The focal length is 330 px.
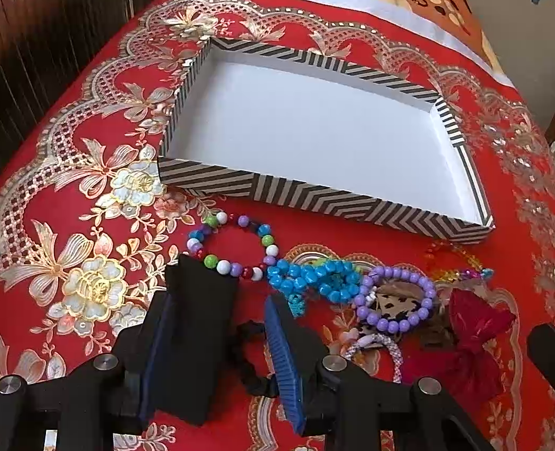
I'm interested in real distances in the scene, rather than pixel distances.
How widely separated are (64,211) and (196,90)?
0.620 feet

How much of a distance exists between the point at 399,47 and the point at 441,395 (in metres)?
0.557

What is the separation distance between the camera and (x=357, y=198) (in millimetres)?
258

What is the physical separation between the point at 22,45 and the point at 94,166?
0.980ft

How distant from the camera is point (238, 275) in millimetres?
221

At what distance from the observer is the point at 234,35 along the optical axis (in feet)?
1.437

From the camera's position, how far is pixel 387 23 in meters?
0.478

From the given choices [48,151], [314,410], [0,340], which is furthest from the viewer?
[48,151]

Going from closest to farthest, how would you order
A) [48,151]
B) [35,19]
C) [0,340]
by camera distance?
[0,340], [48,151], [35,19]

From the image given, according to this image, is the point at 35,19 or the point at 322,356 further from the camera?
the point at 35,19

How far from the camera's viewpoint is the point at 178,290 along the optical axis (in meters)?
0.199

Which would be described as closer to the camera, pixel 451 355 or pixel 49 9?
pixel 451 355

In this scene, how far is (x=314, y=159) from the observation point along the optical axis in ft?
1.050

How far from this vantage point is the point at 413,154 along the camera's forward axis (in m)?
0.362

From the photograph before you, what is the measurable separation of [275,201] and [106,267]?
0.146 metres

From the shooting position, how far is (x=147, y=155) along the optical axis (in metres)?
0.284

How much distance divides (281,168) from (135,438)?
255mm

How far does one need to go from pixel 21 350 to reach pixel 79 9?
0.582 meters

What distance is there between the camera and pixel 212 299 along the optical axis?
0.203 meters

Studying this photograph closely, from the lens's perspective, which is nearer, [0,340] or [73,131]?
[0,340]

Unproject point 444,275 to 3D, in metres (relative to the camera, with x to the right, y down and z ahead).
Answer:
(0.161, 0.046, 0.280)

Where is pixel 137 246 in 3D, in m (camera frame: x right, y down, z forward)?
(-0.108, 0.017, 0.237)

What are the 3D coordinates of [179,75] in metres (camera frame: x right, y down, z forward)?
(-0.114, -0.186, 0.360)
